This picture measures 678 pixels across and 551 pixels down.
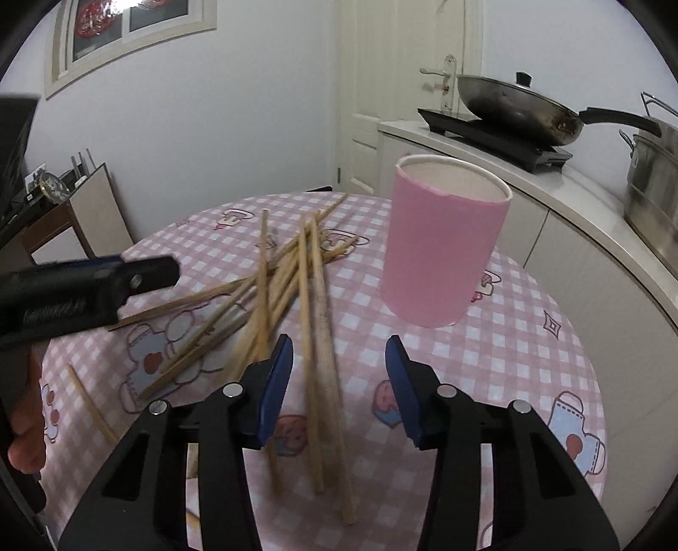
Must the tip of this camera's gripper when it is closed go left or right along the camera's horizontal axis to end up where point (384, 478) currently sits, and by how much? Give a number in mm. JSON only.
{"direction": "right", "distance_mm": 25}

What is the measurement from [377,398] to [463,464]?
112mm

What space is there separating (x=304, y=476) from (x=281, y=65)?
166.6 cm

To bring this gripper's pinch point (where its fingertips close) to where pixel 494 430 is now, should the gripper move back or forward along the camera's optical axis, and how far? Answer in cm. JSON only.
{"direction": "back", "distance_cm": 7.1}

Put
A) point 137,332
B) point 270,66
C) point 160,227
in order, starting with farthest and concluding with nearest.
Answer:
point 160,227 > point 270,66 > point 137,332

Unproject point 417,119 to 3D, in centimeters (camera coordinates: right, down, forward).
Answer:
(34.2, -67.5, 94.8)

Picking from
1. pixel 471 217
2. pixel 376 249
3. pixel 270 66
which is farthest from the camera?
pixel 270 66

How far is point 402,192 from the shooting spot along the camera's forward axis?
145 millimetres

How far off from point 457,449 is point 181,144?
157.1 centimetres

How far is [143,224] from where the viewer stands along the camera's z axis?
122.1cm

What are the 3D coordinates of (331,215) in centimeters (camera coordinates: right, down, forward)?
(-0.8, -7.5, 31.8)

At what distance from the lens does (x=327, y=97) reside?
4.480 feet

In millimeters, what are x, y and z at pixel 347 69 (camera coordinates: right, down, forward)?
(55, -1161, 1132)

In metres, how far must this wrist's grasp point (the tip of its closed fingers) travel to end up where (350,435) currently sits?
0.06

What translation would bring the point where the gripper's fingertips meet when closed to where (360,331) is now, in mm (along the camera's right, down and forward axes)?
(16, 4, 62)

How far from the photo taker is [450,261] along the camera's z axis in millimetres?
149

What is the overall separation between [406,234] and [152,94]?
1.51 meters

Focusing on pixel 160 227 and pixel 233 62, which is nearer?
pixel 233 62

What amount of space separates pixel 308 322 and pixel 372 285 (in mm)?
68

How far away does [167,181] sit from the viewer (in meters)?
1.18

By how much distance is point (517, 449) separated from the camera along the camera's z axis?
4.5 centimetres

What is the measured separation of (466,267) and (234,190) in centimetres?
157.4

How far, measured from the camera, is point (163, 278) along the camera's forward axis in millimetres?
122

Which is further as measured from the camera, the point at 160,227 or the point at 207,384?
the point at 160,227

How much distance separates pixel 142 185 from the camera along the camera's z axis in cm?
109.6

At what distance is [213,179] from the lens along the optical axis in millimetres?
1340

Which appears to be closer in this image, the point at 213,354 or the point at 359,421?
the point at 359,421
